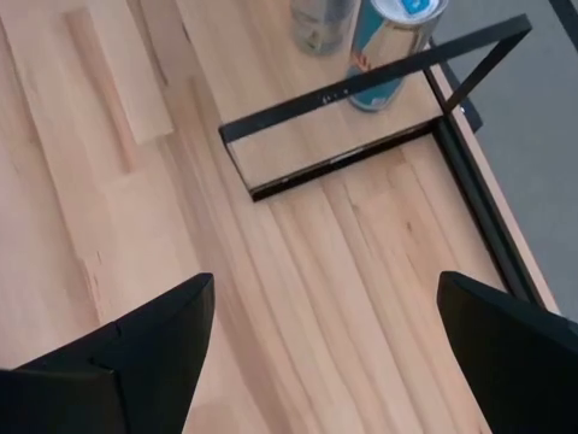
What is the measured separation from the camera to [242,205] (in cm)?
40.0

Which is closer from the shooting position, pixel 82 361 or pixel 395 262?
pixel 82 361

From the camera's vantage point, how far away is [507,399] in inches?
3.03

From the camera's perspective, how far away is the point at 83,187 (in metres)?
0.40

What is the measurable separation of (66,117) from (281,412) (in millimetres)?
374

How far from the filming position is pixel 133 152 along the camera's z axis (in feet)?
1.34

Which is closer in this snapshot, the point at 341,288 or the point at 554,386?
the point at 554,386

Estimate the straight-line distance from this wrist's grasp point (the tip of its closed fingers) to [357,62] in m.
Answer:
0.24

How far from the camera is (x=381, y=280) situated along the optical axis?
0.39m

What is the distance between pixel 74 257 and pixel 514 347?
411mm

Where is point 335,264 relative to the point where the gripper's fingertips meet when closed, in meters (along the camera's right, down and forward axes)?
(0.035, 0.029, 0.282)

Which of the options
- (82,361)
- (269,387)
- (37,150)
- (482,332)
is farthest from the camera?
(37,150)

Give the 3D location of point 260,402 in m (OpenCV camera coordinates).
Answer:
(-0.027, 0.177, 0.372)

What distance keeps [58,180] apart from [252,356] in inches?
10.57

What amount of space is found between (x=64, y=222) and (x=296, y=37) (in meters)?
0.29

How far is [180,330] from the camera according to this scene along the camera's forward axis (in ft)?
0.27

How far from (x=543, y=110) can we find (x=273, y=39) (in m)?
1.28

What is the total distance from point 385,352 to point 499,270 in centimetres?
14.1

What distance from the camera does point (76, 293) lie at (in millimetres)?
387

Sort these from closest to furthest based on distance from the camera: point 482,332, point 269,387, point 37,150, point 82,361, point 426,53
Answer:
point 82,361 < point 482,332 < point 426,53 < point 269,387 < point 37,150

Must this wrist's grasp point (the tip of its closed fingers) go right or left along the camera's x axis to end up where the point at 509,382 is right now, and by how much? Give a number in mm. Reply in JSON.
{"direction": "right", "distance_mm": 32}

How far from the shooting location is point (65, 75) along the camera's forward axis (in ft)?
1.39

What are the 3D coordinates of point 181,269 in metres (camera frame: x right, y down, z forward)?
(-0.107, 0.052, 0.391)

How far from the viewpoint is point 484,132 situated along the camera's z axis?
4.220 feet

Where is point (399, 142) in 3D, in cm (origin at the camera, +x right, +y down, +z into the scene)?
(11.2, -7.5, 39.6)

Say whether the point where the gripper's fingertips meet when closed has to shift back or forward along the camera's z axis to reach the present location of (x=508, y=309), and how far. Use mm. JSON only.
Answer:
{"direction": "back", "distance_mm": 31}

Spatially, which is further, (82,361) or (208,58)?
(208,58)
